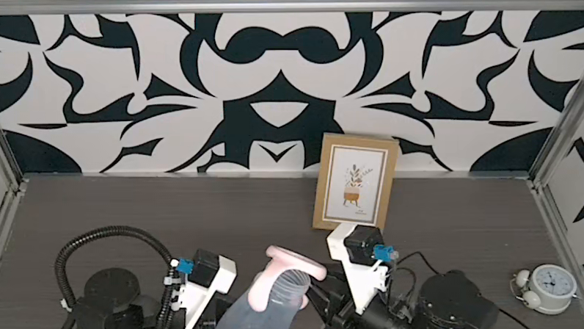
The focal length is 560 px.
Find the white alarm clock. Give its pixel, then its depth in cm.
(549, 288), 100.1 cm
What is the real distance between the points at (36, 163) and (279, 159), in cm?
54.3
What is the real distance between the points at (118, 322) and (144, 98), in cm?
66.1
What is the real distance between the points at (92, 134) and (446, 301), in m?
0.892
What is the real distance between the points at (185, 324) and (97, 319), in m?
0.104
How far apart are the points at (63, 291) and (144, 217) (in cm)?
65.3
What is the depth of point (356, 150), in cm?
106.0
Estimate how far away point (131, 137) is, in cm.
119.2
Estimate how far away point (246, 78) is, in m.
1.090
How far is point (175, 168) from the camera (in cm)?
126.8
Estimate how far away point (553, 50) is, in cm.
103.8
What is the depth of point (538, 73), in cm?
107.6
